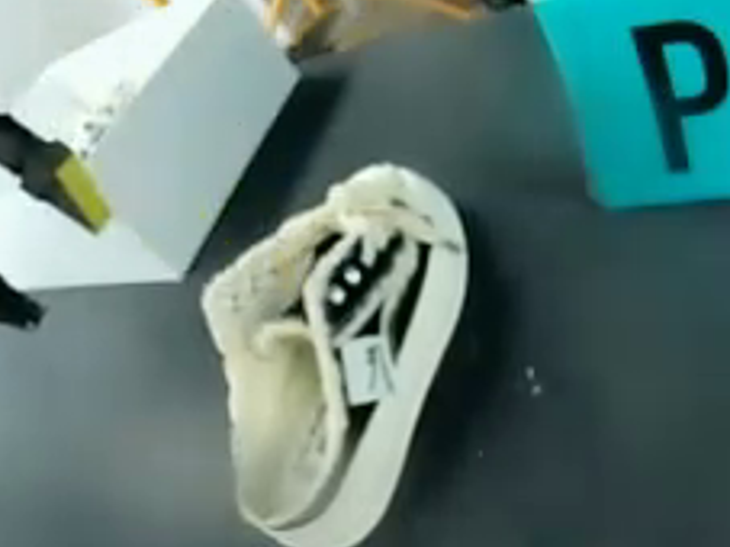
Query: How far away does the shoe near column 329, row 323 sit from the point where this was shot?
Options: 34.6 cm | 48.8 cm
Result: 34.6 cm
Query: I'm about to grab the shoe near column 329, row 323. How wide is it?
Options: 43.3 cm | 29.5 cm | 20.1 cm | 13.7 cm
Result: 13.7 cm
